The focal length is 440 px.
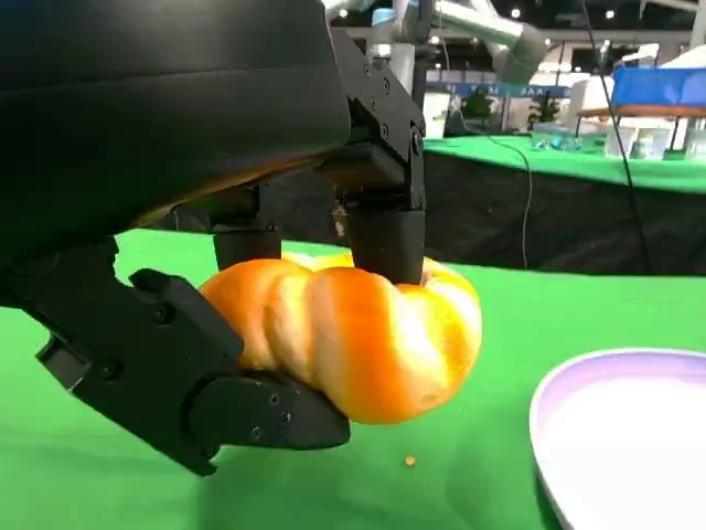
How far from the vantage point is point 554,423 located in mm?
215

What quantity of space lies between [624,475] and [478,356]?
0.113 metres

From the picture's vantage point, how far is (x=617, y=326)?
33.4 cm

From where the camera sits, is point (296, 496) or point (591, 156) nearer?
point (296, 496)

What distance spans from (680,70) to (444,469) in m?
0.995

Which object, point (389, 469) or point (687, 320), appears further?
point (687, 320)

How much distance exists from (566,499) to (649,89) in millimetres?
972

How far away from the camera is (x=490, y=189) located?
2.721 feet

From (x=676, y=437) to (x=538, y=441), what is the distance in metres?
0.081

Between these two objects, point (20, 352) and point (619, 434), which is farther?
point (20, 352)

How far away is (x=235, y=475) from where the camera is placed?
18.7cm

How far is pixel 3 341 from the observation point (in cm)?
29.8

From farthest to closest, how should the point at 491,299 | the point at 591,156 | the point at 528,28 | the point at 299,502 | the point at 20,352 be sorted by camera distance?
the point at 528,28 > the point at 591,156 > the point at 491,299 > the point at 20,352 > the point at 299,502

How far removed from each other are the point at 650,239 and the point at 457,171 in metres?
0.384

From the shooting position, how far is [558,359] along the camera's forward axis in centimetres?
28.5

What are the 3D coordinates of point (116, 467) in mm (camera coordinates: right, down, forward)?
(-107, 89, 190)

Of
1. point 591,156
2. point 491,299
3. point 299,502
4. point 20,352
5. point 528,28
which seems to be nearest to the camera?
point 299,502

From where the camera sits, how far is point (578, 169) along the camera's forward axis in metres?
0.791

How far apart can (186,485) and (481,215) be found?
76.0cm

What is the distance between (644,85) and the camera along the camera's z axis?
0.872m

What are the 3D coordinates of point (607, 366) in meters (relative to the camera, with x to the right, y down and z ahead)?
(0.145, 0.058, 0.252)

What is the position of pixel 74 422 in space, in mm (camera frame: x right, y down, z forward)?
(-144, 79, 218)

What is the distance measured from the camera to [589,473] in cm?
18.7
